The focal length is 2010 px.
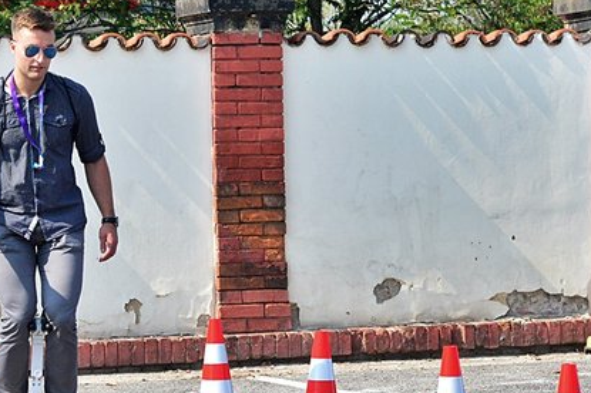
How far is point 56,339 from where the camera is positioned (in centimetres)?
885

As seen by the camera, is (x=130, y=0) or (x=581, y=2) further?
(x=130, y=0)

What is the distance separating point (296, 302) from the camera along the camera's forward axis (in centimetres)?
1465

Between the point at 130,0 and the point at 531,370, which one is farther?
the point at 130,0

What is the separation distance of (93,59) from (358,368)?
2887mm

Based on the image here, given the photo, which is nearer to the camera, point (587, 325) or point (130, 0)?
point (587, 325)

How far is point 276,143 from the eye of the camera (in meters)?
14.5

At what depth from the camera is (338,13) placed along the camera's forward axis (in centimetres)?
3372

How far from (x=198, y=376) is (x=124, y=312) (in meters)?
0.84

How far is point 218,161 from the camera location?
14.4m

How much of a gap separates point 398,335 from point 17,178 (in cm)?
626

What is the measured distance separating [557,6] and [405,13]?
1420 centimetres

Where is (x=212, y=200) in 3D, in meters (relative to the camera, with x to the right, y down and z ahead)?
(-0.59, 0.03, 14.45)

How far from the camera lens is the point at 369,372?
13912 mm

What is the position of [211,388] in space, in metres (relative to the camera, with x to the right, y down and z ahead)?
(-0.44, 1.00, 10.44)

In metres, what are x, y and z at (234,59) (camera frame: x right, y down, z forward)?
(-0.44, -0.99, 14.44)

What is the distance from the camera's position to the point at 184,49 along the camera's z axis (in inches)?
569

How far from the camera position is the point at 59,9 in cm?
3115

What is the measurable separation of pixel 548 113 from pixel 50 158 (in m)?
7.25

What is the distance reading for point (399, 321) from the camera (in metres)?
15.0

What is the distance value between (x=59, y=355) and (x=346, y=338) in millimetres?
5847
